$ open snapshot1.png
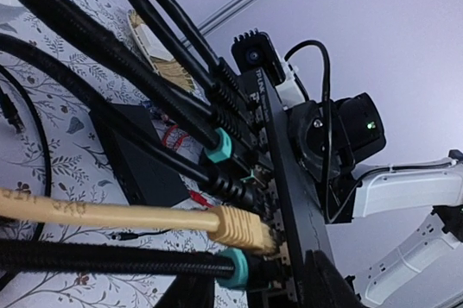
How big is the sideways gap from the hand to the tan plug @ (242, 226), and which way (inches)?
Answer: Left: 0.2 inches.
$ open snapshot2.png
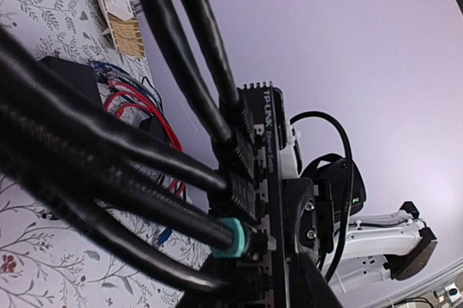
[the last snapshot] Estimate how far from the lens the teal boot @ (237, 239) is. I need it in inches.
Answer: ~2.9 inches.
